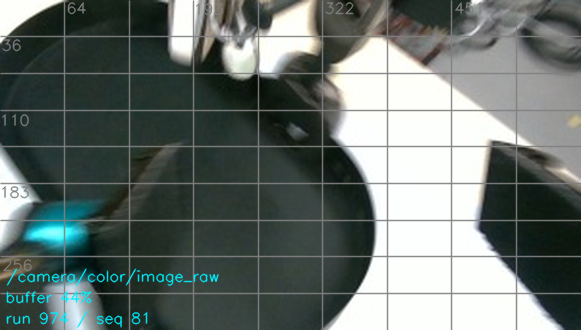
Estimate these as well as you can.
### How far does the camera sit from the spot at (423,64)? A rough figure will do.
117 cm

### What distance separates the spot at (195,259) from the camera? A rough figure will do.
25 cm

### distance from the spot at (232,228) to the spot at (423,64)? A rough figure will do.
105 cm

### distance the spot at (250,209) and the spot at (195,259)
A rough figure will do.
4 cm

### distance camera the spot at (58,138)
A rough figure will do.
29 cm

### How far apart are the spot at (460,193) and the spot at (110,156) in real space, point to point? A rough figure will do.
23 cm

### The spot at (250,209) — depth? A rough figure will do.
26 cm

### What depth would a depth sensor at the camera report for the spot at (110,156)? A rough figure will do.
28 cm

